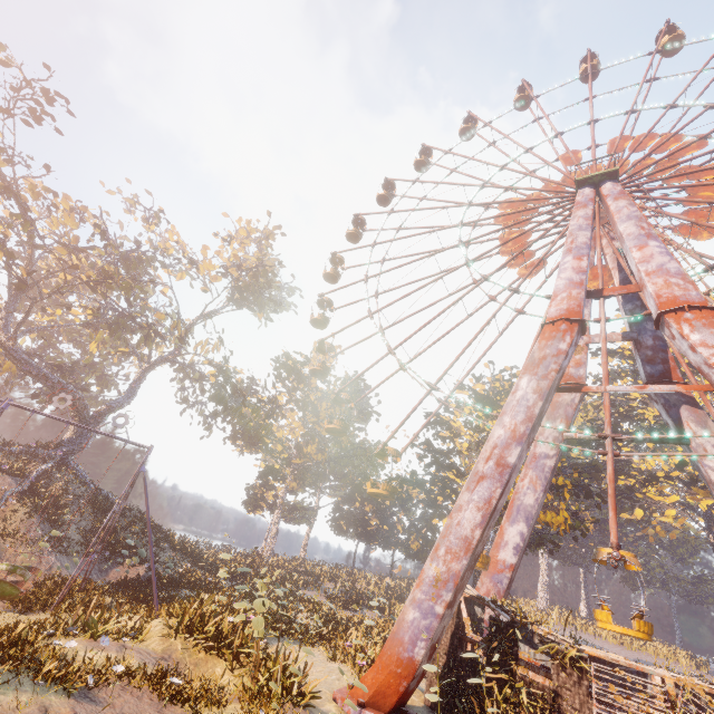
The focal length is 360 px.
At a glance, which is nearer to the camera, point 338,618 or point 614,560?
point 614,560

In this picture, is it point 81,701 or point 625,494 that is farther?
point 625,494

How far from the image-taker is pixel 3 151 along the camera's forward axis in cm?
2272

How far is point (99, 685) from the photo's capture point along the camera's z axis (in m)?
7.65

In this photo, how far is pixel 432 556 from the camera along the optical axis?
12.7 meters

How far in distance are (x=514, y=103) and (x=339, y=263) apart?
23.6 metres

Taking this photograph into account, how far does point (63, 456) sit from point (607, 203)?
40652 mm

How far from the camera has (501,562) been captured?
58.7 ft

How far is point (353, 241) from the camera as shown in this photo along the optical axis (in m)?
36.8

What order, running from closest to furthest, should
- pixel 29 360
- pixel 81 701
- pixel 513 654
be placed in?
pixel 81 701
pixel 513 654
pixel 29 360

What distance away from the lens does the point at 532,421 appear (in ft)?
46.6

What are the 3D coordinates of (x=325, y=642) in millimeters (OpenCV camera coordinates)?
(-1478, 13249, 16594)

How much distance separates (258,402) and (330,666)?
21.9m

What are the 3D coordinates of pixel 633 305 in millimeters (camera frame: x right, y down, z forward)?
(16049, -3015, 20750)

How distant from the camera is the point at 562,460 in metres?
23.1

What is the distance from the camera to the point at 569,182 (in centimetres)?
2736

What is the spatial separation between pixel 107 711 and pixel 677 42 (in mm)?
49855

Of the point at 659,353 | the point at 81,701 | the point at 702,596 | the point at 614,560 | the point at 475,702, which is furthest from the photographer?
the point at 702,596

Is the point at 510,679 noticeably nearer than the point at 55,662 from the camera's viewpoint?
No

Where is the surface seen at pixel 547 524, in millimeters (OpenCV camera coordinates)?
(14211, 12544, 26672)

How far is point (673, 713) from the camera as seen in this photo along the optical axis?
9.95 meters

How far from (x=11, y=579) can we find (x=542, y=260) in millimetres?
32554

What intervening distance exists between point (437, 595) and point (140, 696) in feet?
27.8
